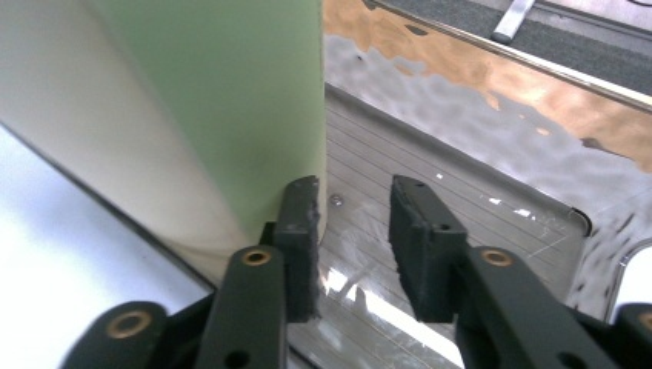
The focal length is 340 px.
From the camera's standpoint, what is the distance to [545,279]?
0.175 m

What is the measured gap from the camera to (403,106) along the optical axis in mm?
215

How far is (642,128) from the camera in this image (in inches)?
5.66

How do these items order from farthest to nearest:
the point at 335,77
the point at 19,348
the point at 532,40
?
1. the point at 532,40
2. the point at 335,77
3. the point at 19,348

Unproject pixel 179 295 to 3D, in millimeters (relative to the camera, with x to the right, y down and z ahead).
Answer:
(-77, 59, 175)

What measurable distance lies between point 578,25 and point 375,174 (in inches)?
57.35

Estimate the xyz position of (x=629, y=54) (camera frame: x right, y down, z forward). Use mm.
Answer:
(1039, -442, 1136)

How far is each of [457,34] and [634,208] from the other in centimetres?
11.9

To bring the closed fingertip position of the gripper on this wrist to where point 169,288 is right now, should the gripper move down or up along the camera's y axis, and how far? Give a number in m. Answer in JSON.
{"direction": "down", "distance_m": 0.049}

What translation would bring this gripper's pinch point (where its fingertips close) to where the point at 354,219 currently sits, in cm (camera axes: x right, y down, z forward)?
(0.8, 1.4, 8.0)

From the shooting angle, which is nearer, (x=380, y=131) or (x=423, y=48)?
(x=423, y=48)

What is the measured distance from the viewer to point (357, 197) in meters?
0.199

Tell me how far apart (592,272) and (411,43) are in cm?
14.5

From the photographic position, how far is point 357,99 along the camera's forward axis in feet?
0.765

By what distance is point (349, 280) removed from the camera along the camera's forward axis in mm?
176

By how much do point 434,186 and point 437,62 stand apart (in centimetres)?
7.1

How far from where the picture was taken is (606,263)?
156 millimetres

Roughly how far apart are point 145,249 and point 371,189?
0.134 m

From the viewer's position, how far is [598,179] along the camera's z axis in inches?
6.64

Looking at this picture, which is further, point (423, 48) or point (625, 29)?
point (625, 29)

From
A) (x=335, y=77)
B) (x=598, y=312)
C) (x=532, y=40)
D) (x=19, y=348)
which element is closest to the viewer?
(x=598, y=312)

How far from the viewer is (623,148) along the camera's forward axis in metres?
0.153

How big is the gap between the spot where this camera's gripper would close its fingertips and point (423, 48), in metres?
0.104

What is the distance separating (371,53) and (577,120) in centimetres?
11.0

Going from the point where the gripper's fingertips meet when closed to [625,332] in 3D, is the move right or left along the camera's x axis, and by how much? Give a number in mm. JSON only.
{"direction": "right", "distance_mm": 42}

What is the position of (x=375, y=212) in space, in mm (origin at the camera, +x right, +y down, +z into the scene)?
(29, 17, 194)
